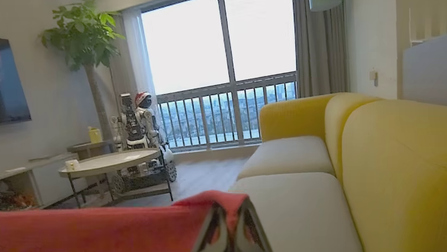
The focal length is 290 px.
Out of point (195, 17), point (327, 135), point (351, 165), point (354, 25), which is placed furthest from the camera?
point (195, 17)

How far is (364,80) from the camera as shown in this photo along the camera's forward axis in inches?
95.59

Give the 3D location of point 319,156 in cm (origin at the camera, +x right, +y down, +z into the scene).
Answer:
(58.7, 18.6, 177.5)

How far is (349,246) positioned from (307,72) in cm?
304.2

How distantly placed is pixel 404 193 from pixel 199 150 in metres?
3.773

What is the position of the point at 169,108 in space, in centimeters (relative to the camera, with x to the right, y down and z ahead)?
(-78.3, -24.6, 434.9)

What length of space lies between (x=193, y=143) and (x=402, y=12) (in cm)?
320.4

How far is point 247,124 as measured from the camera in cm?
407.8

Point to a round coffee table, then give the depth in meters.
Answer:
(109,163), 2.184 meters

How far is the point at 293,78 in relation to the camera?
3813mm

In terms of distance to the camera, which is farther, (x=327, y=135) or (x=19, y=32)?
(x=19, y=32)

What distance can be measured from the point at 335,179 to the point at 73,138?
2930 millimetres

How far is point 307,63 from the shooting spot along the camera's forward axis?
11.693 ft

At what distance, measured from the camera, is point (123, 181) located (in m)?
2.951

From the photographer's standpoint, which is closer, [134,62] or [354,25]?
[354,25]

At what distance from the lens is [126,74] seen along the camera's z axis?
413.1cm

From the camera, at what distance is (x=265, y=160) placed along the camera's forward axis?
1891mm

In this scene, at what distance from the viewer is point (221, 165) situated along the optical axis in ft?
11.681
